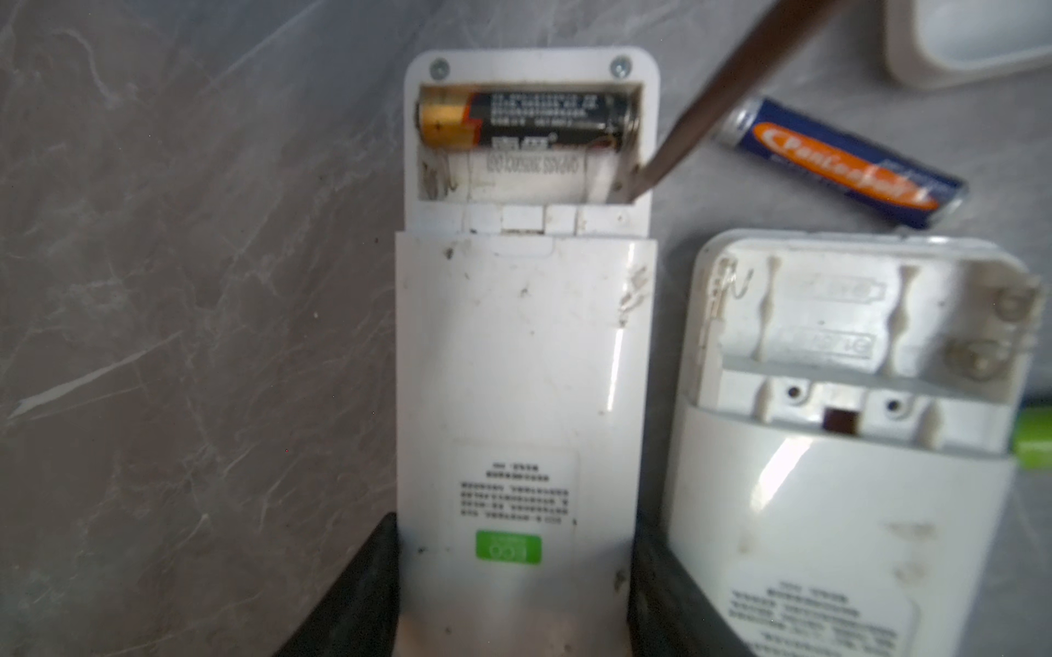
**If a tracker's offset is estimated x minus true x (rightward positive), and it put the estimate on the black-and-gold battery @ (466, 119) when the truth was the blue battery @ (867, 172), is the offset positive or negative?
A. positive B. negative**
B

**After turning the image a quarter turn clockwise, would the blue battery @ (867, 172) sit above or below the black-and-gold battery @ (466, 119)?
A. below B. above**
A

